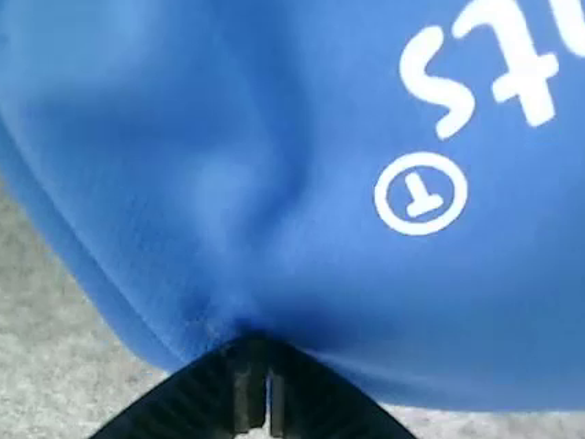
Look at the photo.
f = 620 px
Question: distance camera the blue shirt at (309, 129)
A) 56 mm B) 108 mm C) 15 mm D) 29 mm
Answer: B) 108 mm

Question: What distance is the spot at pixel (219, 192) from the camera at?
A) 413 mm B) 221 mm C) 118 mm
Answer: C) 118 mm

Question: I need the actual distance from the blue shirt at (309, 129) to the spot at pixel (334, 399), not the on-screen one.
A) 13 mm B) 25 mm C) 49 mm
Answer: C) 49 mm

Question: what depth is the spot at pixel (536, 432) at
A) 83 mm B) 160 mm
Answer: B) 160 mm

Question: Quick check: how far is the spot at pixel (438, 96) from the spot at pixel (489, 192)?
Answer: 22 mm

